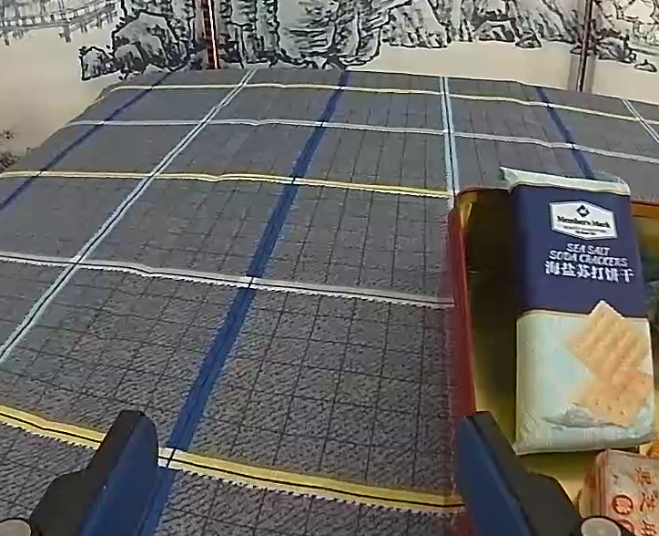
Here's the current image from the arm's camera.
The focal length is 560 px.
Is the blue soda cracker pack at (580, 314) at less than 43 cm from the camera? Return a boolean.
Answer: True
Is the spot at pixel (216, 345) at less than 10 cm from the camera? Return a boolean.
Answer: False
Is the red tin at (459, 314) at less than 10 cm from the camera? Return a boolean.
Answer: False
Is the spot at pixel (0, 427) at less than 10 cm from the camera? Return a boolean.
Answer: False
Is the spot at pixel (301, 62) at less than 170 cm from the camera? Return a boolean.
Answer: True
